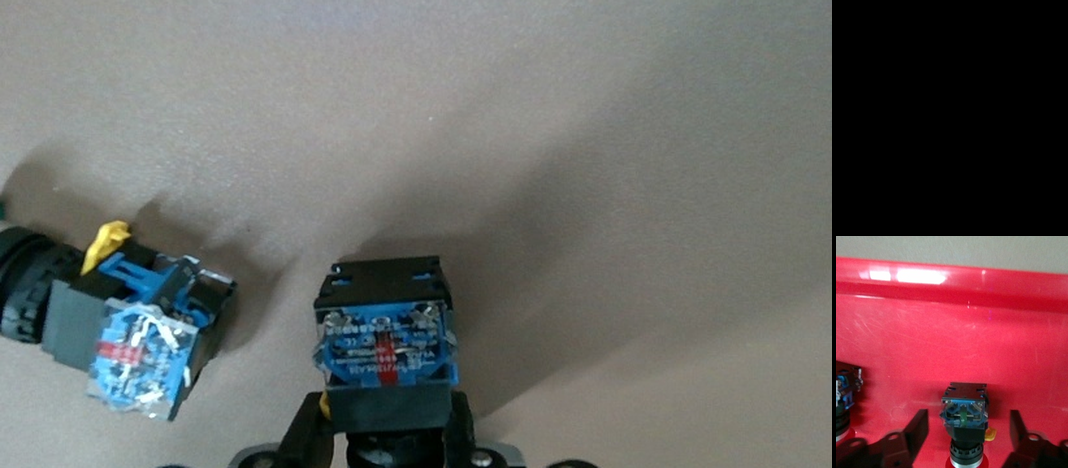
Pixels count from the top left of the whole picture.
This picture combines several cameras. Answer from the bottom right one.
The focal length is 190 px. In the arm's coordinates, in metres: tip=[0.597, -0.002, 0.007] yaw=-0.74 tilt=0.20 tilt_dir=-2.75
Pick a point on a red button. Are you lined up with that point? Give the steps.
Red button: pixel (964, 417)
Where the gripper would land: (968, 424)
Gap right in the image: about -0.001 m
Gap up in the image: about 0.020 m
Image right, in the arm's axes = (cos(yaw), sin(yaw)) = (cos(-0.74), sin(-0.74)) = (0.738, -0.674)
Image up, in the arm's axes = (-sin(yaw), cos(yaw)) = (0.674, 0.738)
Move = gap right * image right + gap up * image up = -0.001 * (0.738, -0.674) + 0.020 * (0.674, 0.738) = (0.013, 0.015) m
New position = tip + move = (0.597, -0.002) + (0.013, 0.015) = (0.610, 0.013) m
Length of the move = sqrt(0.013^2 + 0.015^2) = 0.01985 m
Lined up (within 0.02 m)? 0.01985 < 0.02, so yes
